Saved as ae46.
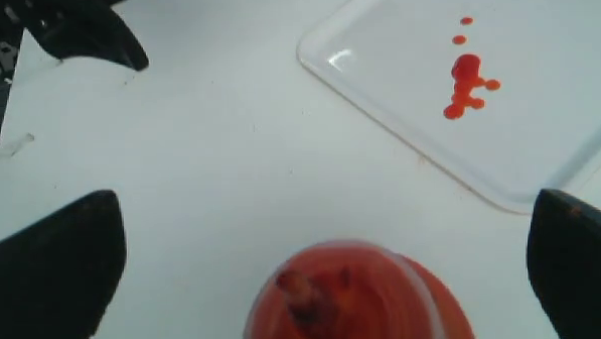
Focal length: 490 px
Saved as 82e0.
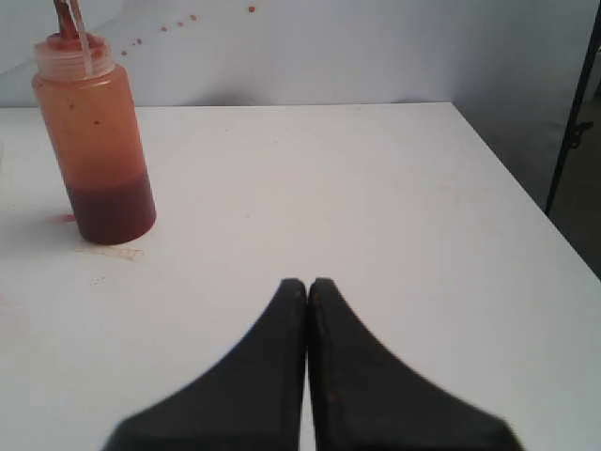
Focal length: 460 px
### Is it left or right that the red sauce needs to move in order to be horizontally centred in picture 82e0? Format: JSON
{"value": "right"}

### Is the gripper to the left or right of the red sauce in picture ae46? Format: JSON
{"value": "left"}

